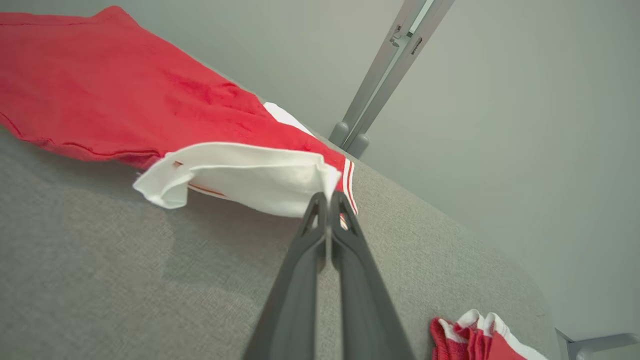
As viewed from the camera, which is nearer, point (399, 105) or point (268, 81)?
point (399, 105)

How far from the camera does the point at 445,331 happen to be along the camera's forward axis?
9.80 inches

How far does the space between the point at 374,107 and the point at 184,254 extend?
544 millimetres

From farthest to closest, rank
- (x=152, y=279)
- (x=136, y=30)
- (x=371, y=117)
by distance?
(x=371, y=117) > (x=136, y=30) > (x=152, y=279)

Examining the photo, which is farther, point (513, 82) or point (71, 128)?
point (513, 82)

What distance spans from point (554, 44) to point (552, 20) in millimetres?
41

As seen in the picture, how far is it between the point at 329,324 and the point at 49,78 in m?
0.379

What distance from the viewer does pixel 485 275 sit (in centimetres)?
36.0

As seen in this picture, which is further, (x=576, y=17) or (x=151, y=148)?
(x=576, y=17)

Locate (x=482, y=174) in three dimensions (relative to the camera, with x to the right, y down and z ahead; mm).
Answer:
(407, -12, 608)

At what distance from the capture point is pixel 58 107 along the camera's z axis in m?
0.229

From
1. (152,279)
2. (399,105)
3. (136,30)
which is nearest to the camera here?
(152,279)

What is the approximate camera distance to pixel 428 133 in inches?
23.92

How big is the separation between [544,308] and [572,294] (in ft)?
1.734

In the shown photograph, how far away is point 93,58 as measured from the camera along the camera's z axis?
0.285 metres

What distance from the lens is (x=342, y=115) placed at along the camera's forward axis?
0.677 m

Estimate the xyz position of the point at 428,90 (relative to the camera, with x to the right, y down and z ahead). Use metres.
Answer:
(0.245, -0.199, 0.549)

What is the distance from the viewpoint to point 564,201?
0.557 meters

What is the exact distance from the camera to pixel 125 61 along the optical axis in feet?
1.017

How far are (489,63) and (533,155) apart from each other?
0.233m

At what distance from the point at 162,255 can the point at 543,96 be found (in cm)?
66.7

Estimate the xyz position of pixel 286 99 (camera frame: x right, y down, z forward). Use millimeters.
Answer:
(-96, -231, 716)

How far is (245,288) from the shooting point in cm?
22.4
